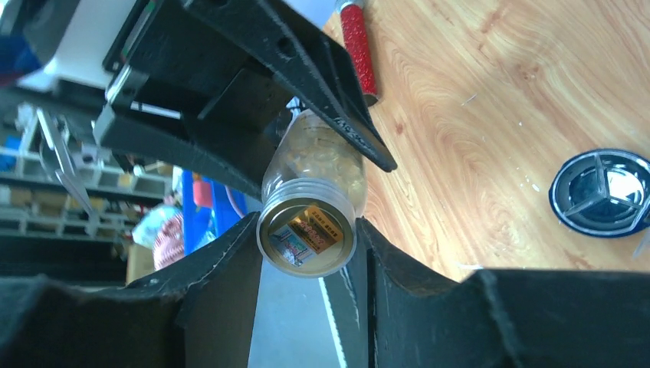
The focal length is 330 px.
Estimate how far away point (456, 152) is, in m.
0.395
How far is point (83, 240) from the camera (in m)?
4.155
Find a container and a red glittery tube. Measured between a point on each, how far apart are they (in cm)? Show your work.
Container: at (314, 184), depth ≈ 12.9 cm
Red glittery tube: at (355, 36), depth ≈ 53.7 cm
Gap in the image plane ≈ 24.6 cm
Depth gap = 53.7 - 12.9 = 40.8 cm
Straight-line distance = √(gap in the image plane² + depth gap²) = √(24.6² + 40.8²) = 47.6 cm
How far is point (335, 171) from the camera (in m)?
0.144
